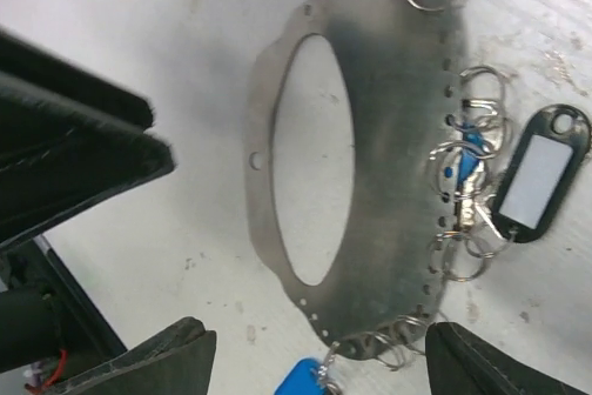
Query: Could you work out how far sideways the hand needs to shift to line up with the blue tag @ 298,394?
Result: 0.5 inches left
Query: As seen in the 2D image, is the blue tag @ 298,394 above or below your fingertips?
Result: below
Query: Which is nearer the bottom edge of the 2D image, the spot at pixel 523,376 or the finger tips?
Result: the spot at pixel 523,376
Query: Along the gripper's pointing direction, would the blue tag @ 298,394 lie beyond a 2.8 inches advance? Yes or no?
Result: no
